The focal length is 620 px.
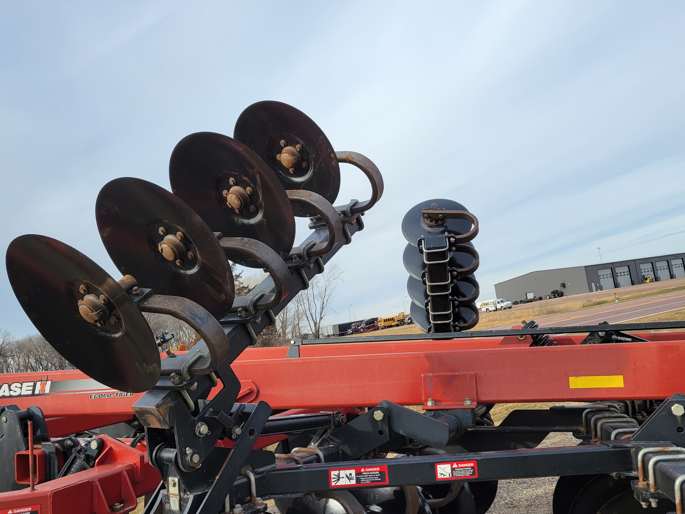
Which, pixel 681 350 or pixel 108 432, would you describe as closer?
pixel 681 350

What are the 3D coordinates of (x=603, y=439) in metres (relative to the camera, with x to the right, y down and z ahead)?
(1.49, 1.04, 3.42)

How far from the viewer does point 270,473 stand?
2.95 meters

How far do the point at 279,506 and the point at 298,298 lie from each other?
22.9 meters

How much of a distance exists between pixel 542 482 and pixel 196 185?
6034 millimetres

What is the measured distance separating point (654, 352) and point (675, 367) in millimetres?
128

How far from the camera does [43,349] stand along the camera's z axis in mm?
39433

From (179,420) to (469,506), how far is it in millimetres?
3156

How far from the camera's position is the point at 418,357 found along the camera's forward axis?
11.2 ft

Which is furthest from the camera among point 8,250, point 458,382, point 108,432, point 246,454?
point 108,432

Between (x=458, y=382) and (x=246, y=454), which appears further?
(x=458, y=382)

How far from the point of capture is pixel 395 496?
14.1 feet

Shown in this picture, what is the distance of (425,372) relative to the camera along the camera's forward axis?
341 cm

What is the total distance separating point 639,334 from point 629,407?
382 centimetres

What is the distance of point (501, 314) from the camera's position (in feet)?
143

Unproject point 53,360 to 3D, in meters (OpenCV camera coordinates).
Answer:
(-18.40, 6.60, 39.90)

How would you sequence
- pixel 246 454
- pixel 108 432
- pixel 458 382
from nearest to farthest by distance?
pixel 246 454, pixel 458 382, pixel 108 432

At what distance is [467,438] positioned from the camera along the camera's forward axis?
4593 millimetres

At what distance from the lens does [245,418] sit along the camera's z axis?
2938 millimetres

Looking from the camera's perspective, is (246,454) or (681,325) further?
(681,325)

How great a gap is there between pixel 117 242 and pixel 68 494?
1201 millimetres

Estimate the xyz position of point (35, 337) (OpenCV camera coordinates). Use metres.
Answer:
(-20.62, 5.41, 42.24)

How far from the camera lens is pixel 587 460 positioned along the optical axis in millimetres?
2793
